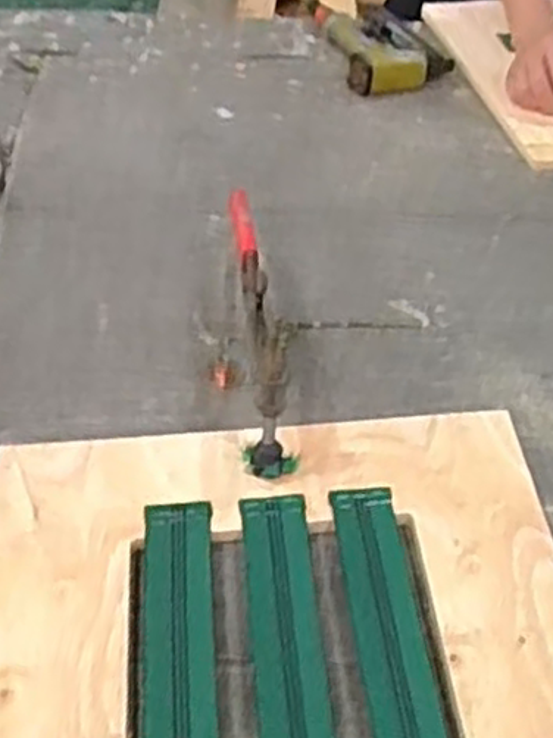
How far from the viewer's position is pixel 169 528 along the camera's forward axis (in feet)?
2.250

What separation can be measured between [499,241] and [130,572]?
54.3cm

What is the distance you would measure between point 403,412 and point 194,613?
26.0 centimetres

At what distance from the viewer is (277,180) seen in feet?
3.494

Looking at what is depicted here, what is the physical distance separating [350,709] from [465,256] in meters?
0.524

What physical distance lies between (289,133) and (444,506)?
594 millimetres

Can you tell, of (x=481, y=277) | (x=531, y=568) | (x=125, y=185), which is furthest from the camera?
(x=125, y=185)

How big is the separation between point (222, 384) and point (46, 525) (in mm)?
203

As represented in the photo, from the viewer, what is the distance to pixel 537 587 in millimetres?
646

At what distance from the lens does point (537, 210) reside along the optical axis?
1.038m

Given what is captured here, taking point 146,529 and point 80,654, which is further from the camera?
point 146,529

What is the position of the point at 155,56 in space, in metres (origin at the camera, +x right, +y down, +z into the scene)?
(-0.150, -0.392, 1.272)

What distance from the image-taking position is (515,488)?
713mm

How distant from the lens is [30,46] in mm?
1284

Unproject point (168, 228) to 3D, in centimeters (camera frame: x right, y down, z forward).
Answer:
(-10.6, -13.9, 98.8)

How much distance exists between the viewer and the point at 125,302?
0.906m

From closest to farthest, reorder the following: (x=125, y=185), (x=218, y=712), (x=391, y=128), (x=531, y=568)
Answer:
(x=218, y=712)
(x=531, y=568)
(x=125, y=185)
(x=391, y=128)

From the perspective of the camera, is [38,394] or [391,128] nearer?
[38,394]

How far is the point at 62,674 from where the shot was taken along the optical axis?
60.3 centimetres

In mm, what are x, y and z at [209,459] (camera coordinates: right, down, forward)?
(-51, 69, 734)

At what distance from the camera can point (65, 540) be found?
67.8 centimetres

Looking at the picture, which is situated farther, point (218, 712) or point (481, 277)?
point (481, 277)

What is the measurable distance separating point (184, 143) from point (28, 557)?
0.597 m
